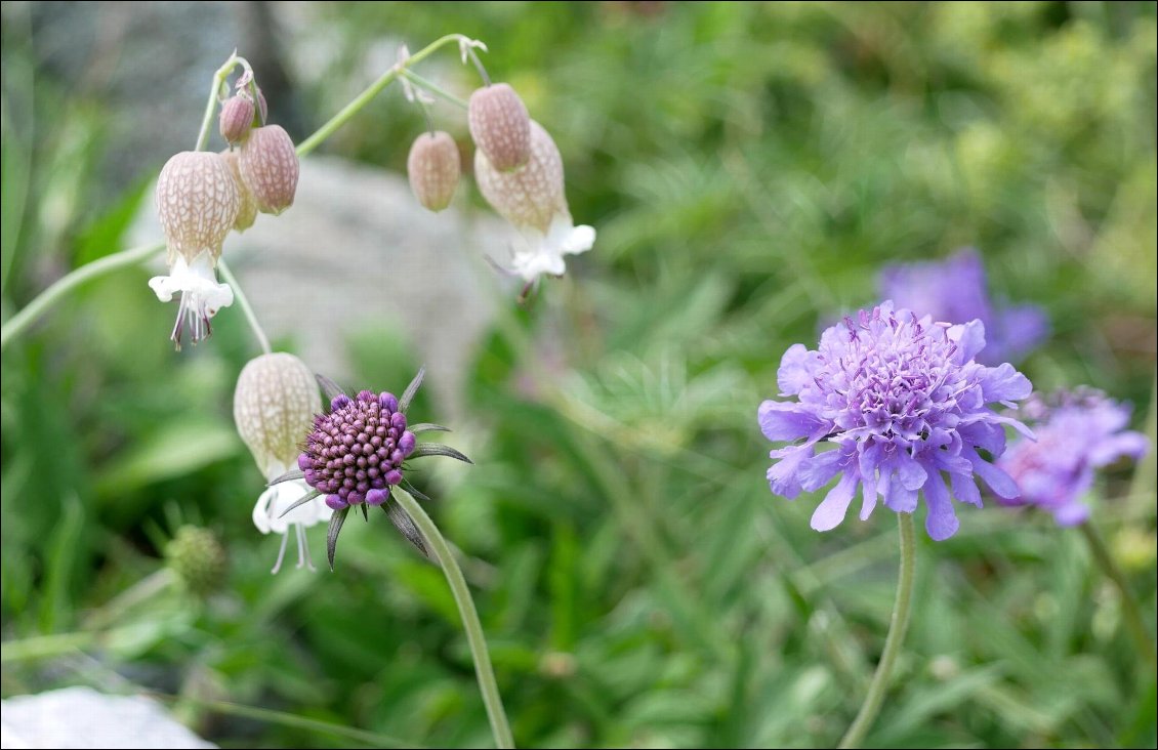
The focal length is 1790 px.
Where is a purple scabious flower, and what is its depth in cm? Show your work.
Location: (893, 418)
Edges: (760, 427), (1027, 394)
Size in pixels = √((1027 - 760)² + (427 - 394)²) = 269 px
Real size ≈ 3.1 cm
Distance = focal length · real size / size in pixels = 1790 · 3.1 / 269 = 20.6 cm
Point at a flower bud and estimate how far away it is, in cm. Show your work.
Location: (275, 409)
Edges: (271, 478), (278, 351)
Size in pixels = √((278 - 271)² + (478 - 351)²) = 127 px
Real size ≈ 1.6 cm
Distance = focal length · real size / size in pixels = 1790 · 1.6 / 127 = 22.6 cm
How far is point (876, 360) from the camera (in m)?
0.207
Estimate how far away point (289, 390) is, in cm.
22.9
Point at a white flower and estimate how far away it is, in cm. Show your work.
Location: (535, 208)
Edges: (531, 121), (557, 275)
Size in pixels = √((557 - 531)² + (275 - 121)²) = 156 px
Real size ≈ 2.1 cm
Distance = focal length · real size / size in pixels = 1790 · 2.1 / 156 = 24.1 cm
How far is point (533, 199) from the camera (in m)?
0.241
